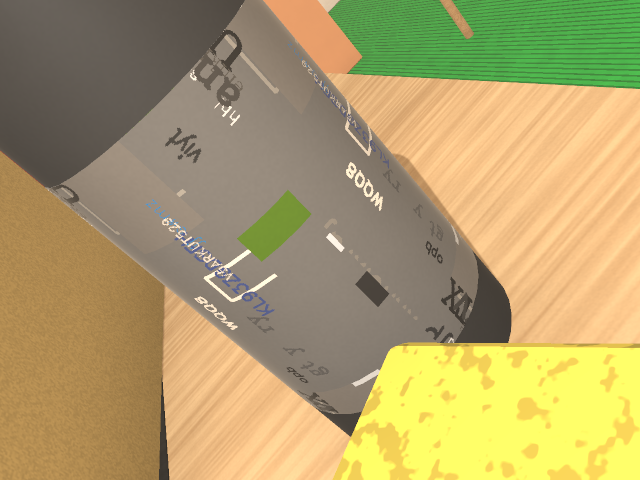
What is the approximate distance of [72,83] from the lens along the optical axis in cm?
10.0

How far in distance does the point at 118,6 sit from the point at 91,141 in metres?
0.021

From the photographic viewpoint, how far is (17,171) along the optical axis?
0.268 meters

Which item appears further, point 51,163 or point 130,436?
point 130,436

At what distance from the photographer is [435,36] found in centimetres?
220.6

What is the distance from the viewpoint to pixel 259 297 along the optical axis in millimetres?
124

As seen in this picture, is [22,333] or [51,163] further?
[22,333]

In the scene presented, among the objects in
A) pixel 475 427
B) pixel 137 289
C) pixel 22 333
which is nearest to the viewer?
pixel 475 427

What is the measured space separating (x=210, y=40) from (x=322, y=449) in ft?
0.346

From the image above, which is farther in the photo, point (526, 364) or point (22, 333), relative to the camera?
point (22, 333)

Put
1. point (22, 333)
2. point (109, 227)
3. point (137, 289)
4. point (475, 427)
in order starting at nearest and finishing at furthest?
point (475, 427) < point (109, 227) < point (22, 333) < point (137, 289)

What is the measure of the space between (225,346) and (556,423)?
0.161 m

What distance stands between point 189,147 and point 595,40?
1.660 meters

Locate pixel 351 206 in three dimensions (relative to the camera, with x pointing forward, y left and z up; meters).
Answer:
(0.123, -0.006, 0.006)

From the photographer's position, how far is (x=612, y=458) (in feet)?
0.260

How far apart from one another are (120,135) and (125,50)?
0.043 feet

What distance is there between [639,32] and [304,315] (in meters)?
1.585

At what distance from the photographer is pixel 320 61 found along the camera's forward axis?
2.469 m

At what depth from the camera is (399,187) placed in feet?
0.439

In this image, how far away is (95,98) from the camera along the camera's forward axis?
10.1cm

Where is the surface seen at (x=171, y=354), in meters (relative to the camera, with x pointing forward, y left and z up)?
(0.258, 0.057, -0.044)

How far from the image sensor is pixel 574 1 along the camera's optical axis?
1.748 m

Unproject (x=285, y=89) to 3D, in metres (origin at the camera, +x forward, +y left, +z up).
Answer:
(0.115, 0.006, 0.026)
